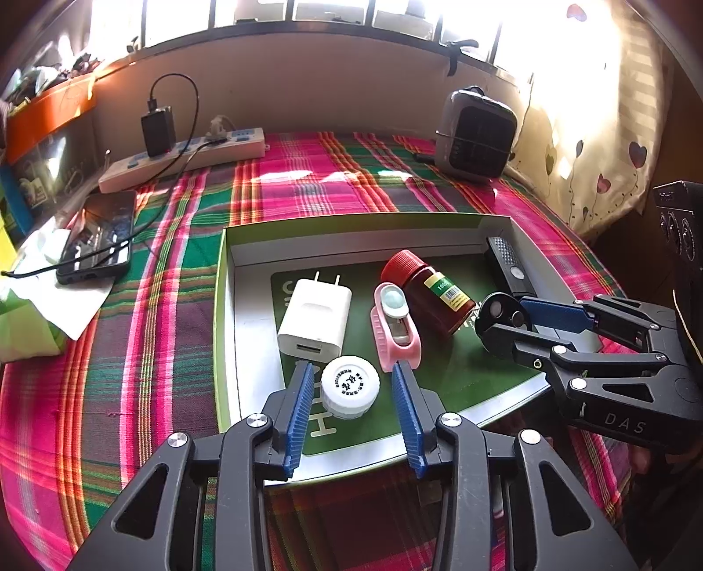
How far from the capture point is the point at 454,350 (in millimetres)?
158

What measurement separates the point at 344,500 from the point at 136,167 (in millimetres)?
414

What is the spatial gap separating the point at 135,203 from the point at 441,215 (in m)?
0.315

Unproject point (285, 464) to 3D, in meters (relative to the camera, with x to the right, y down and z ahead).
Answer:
(-0.018, 0.047, 0.065)

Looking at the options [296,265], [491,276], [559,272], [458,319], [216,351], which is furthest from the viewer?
[559,272]

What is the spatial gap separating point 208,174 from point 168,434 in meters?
0.291

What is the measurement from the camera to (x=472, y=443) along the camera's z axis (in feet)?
0.209

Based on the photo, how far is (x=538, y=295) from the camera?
0.642 ft

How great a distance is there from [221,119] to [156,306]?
12.20 inches

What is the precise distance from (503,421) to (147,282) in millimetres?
259

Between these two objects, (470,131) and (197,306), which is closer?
(197,306)

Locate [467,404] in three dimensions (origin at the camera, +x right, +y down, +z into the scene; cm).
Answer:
(6.6, 6.0, 13.5)

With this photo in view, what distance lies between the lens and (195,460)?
59mm

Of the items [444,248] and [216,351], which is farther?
[444,248]

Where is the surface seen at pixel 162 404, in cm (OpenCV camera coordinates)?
(-10.2, 5.7, 11.3)

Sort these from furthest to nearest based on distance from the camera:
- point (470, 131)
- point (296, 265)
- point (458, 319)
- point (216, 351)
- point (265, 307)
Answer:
1. point (470, 131)
2. point (296, 265)
3. point (265, 307)
4. point (458, 319)
5. point (216, 351)

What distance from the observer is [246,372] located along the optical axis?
13.2 centimetres

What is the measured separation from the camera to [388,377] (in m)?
0.142

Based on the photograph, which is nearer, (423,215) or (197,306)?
(197,306)

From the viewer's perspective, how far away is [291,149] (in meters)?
0.340

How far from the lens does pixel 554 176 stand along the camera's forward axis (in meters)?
0.429

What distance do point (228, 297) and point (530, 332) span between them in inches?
6.66

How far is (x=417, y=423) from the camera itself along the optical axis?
0.078 meters
